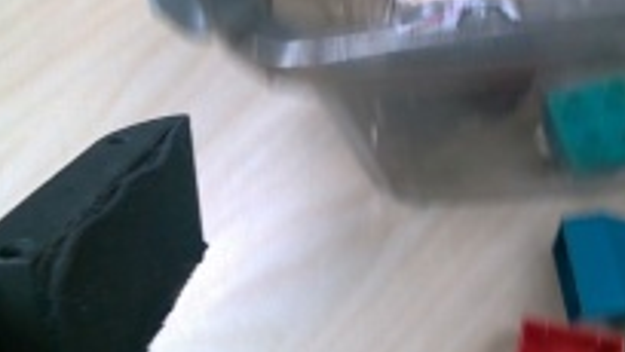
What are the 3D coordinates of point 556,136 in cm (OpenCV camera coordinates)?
(6.9, -1.1, 18.2)

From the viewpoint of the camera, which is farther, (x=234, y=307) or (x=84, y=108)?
(x=84, y=108)

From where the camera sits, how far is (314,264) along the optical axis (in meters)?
0.251

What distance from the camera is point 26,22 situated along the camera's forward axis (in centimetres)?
33.2

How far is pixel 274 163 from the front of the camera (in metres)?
0.272

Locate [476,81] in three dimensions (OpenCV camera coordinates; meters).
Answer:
(0.038, -0.022, 0.150)

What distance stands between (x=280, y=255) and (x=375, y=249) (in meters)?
0.036

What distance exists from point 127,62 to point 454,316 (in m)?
0.182

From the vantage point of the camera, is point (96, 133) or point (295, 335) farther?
point (96, 133)

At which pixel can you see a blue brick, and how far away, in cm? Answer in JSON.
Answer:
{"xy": [608, 264], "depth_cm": 19.7}

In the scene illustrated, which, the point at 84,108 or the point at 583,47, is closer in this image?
the point at 583,47

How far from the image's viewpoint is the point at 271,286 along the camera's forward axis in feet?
0.827

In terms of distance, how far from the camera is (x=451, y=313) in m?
0.233

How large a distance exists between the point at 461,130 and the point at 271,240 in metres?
0.104

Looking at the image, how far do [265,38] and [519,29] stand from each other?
5.1 centimetres

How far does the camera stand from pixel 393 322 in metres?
0.236

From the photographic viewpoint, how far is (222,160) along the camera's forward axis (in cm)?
27.8

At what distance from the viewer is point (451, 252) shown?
9.51 inches
